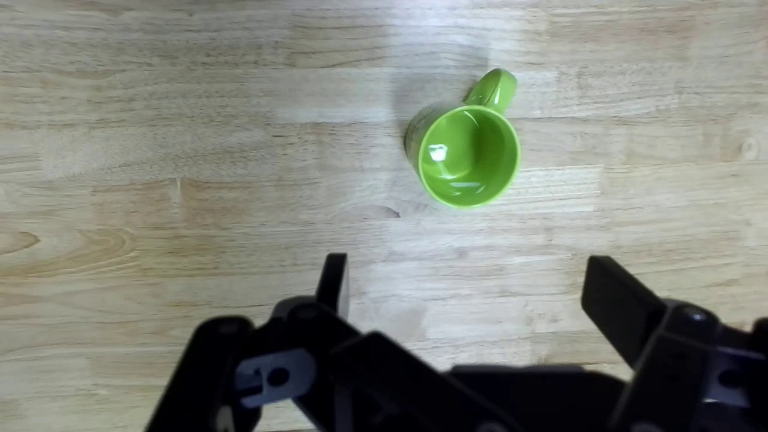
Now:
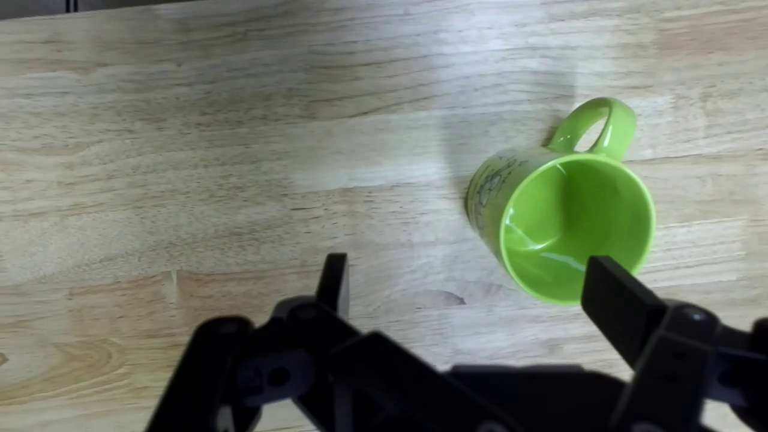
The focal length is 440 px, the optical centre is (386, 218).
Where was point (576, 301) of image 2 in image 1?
[466, 205]
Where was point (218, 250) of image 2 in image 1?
[214, 163]
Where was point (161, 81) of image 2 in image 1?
[175, 27]
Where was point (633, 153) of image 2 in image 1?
[526, 112]
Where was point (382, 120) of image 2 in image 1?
[346, 72]
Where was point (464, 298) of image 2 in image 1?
[399, 213]
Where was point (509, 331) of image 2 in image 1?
[431, 239]
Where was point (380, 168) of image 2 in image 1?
[342, 109]
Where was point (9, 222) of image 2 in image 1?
[46, 129]
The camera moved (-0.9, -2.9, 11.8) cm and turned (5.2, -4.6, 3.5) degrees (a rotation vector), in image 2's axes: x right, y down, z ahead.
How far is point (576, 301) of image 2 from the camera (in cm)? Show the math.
Same point in image 1: (466, 205)
Lens distortion: small
Without the rotation = (466, 205) rotated by (-5.2, 4.6, -3.5) degrees = (503, 239)
Disparity in x = 503 - 576 = -73 px
Pixels from centre = 503 - 386 = 117 px
Depth = (focal length × move right - pixels from centre × move ahead) / disparity = (440 × (-0.9) - 117 × 11.8) / (-73) = (-396 - 1380.6) / (-73) = -1776.6 / (-73) = 24.3 cm
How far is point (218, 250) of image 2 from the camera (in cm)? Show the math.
Same point in image 1: (214, 163)
Lens distortion: small
Without the rotation = (214, 163) rotated by (-5.2, 4.6, -3.5) degrees = (253, 213)
Disparity in y = 213 - 250 = -37 px
Pixels from centre = 213 - 218 = -5 px
Depth = (focal length × move down - pixels from centre × move ahead) / disparity = (440 × (-2.9) - (-5) × 11.8) / (-37) = (-1276 - (-59)) / (-37) = -1217 / (-37) = 32.9 cm
